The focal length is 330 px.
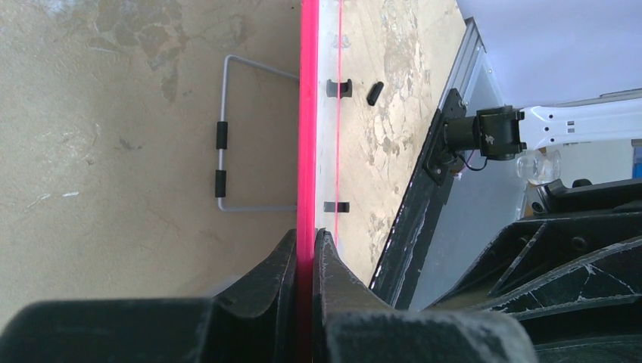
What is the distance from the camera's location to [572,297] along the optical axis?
119mm

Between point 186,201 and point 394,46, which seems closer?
point 186,201

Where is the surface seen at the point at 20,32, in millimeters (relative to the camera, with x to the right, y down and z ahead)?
(-207, -103, 219)

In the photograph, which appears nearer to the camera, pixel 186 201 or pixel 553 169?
pixel 186 201

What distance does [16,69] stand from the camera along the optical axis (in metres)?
0.217

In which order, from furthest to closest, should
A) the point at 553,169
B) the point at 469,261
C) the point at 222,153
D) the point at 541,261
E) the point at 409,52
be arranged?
the point at 553,169
the point at 469,261
the point at 409,52
the point at 222,153
the point at 541,261

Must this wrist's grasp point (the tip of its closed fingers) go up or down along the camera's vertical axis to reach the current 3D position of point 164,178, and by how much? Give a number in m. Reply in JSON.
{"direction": "up", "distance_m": 0.030}

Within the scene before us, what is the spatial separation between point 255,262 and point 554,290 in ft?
0.931

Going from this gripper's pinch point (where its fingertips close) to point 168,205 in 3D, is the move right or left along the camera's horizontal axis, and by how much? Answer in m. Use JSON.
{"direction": "left", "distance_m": 0.132}

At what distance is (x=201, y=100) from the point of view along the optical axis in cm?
30.6

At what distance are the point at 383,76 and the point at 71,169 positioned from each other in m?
0.415

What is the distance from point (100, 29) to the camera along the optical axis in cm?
24.9

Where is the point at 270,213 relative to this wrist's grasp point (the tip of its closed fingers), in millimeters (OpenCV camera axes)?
(-54, 8, 214)

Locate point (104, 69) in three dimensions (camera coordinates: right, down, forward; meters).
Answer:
(-0.174, -0.090, 0.251)

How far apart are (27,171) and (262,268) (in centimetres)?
22.7

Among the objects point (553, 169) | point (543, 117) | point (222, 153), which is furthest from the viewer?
point (553, 169)

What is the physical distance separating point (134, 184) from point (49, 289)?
9.2cm

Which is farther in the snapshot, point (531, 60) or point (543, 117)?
point (531, 60)

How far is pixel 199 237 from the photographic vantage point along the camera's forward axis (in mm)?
306

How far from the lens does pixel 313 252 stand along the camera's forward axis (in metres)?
0.110

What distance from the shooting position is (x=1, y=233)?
214 millimetres

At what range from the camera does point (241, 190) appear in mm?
337

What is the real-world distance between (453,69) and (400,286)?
45.5cm

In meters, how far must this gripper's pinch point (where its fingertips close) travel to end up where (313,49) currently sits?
0.080

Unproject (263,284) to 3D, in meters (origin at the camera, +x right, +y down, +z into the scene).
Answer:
(-0.016, 0.026, 0.085)

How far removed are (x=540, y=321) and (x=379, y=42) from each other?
0.458 meters

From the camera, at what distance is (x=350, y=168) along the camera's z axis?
0.455 meters
